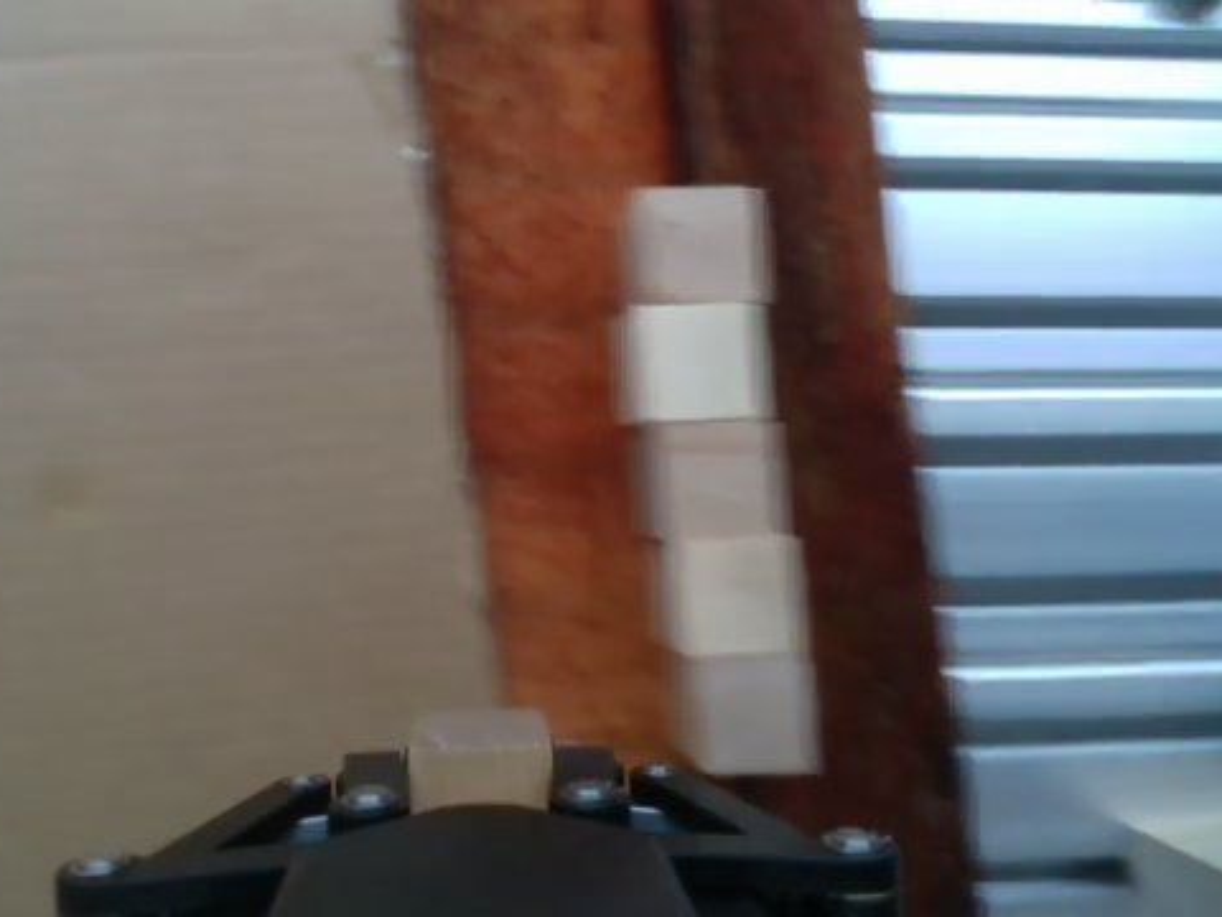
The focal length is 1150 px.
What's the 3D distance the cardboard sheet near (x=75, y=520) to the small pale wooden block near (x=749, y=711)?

About 0.180 m.

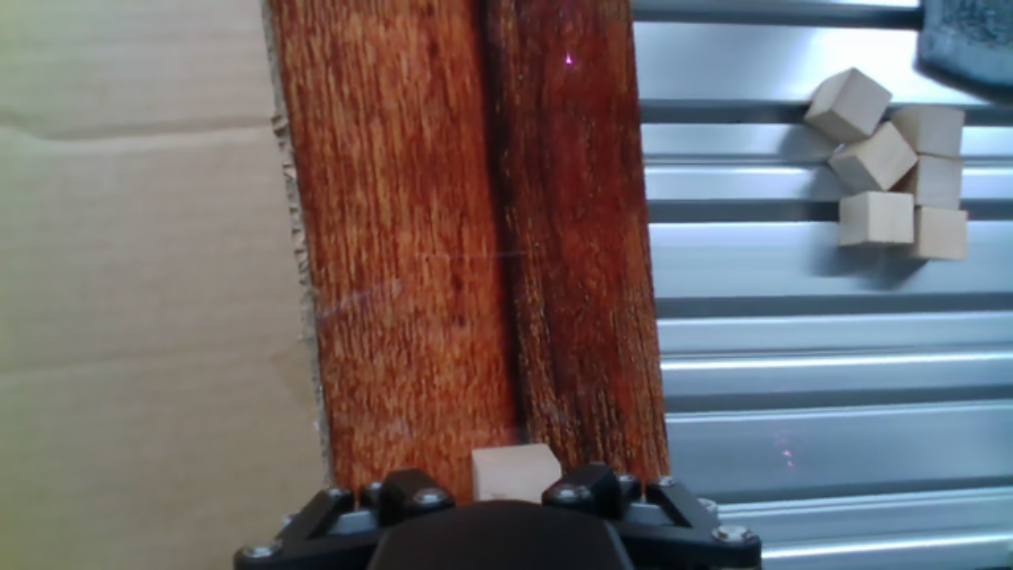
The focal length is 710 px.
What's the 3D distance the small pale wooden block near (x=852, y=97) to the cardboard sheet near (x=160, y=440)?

About 0.289 m.

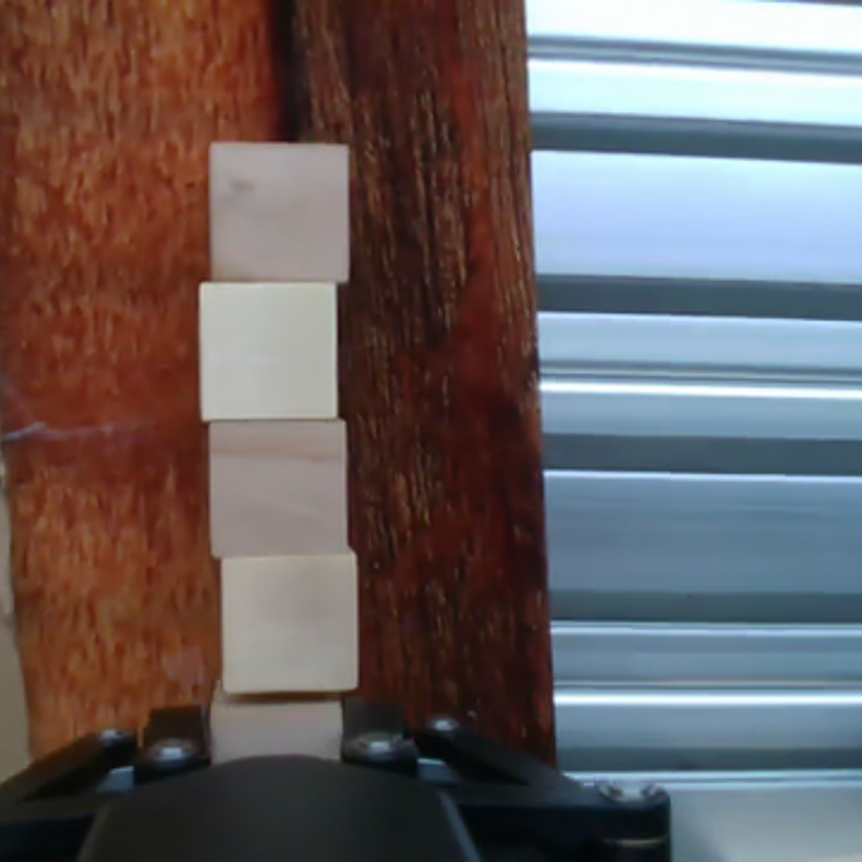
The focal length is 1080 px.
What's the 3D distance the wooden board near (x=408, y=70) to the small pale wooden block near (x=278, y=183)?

About 0.055 m.

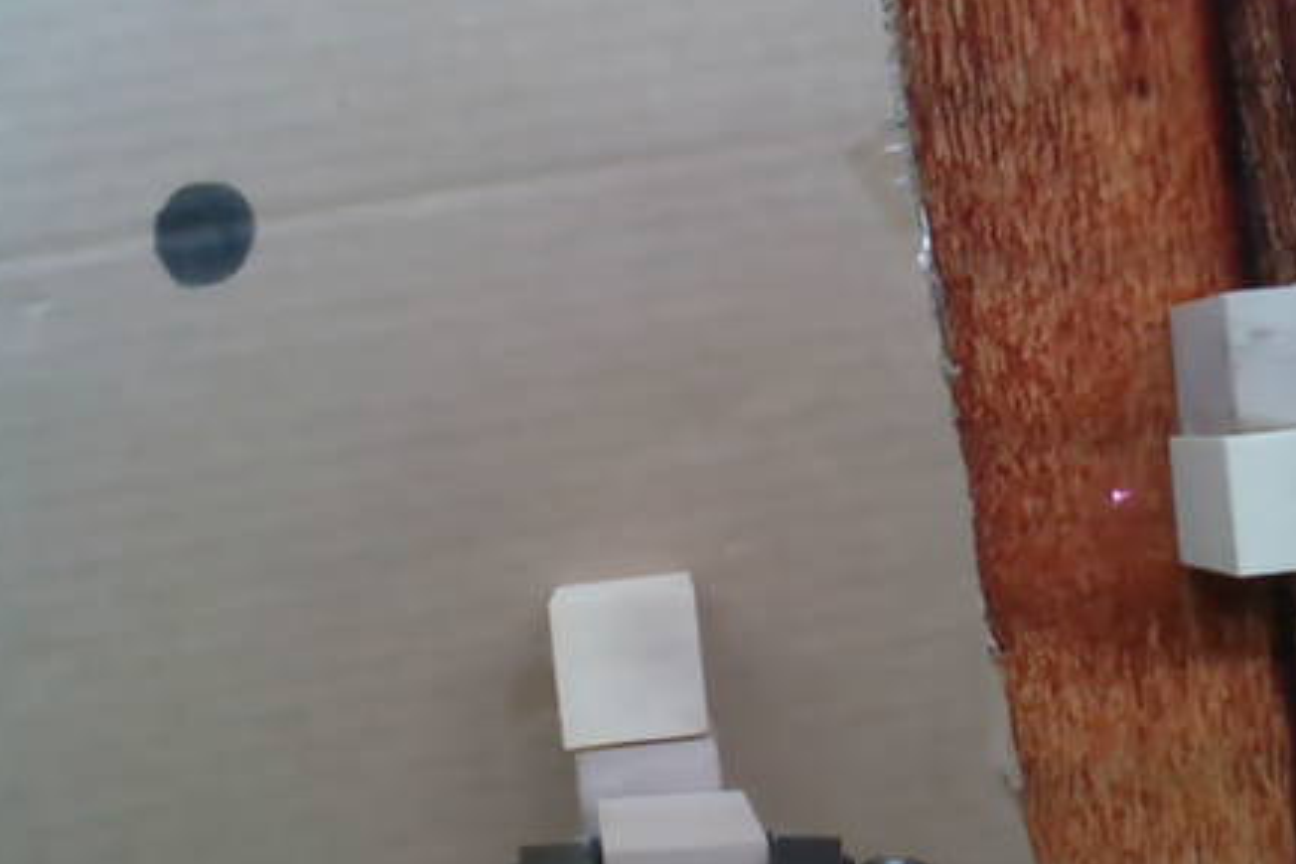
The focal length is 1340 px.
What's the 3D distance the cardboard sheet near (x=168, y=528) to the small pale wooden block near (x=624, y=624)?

About 0.106 m.

